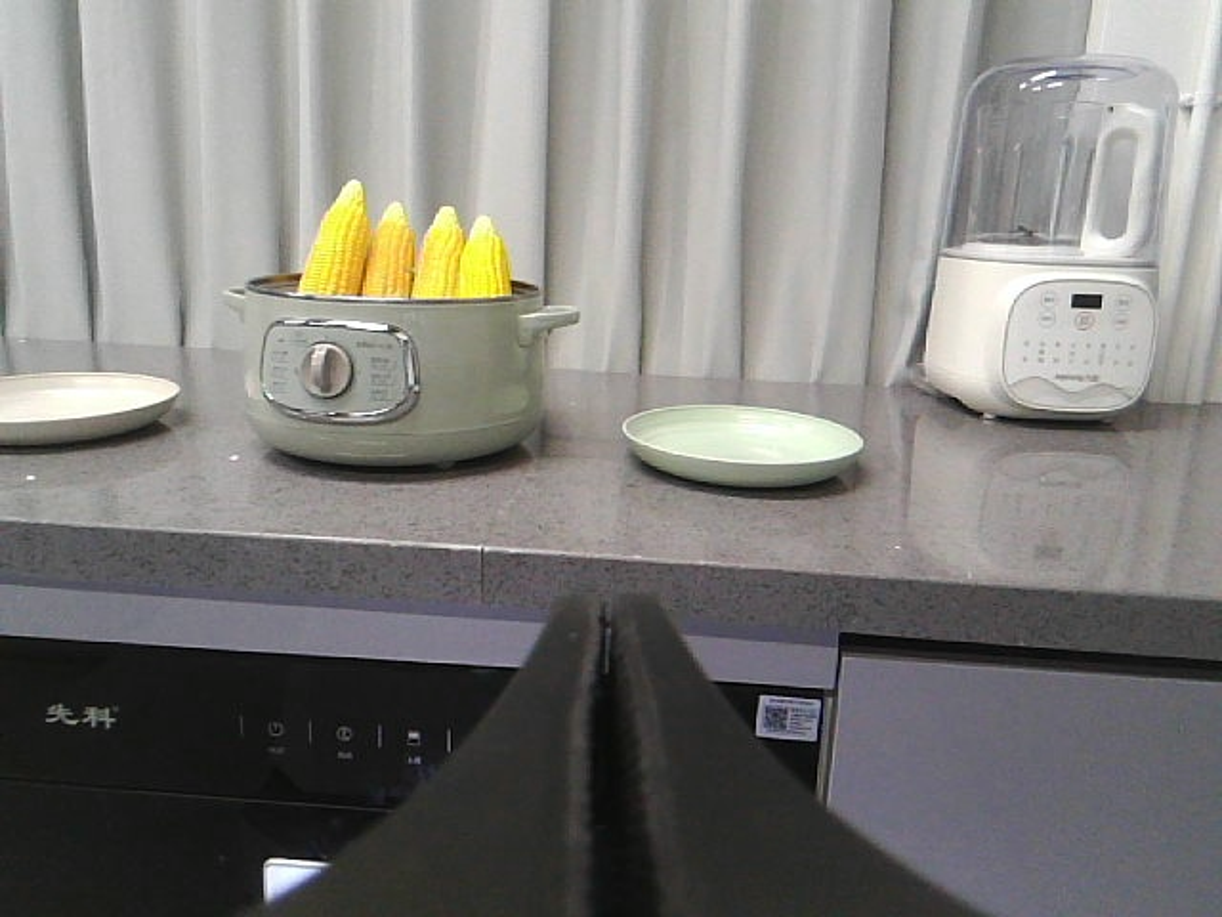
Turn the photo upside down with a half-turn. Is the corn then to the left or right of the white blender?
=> right
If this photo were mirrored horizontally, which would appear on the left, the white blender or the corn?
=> the white blender
